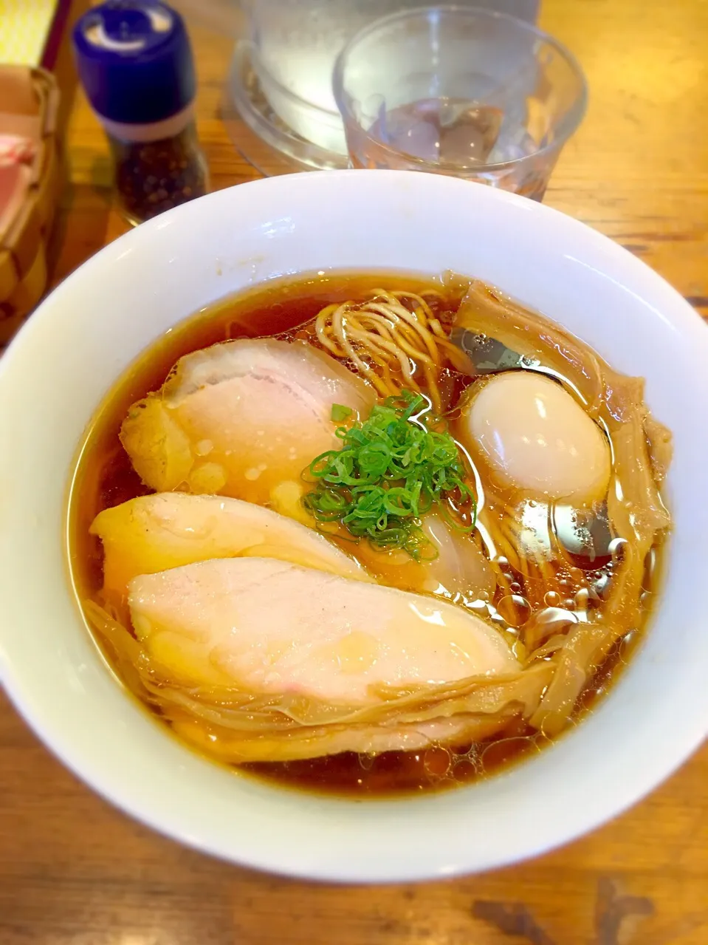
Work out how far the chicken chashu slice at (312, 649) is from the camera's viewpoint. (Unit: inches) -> 11.0
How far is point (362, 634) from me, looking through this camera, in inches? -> 11.1
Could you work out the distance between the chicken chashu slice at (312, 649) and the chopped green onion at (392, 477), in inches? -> 2.3
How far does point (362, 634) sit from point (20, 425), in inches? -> 4.4
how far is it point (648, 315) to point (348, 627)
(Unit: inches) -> 5.2
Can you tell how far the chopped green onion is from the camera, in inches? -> 11.9
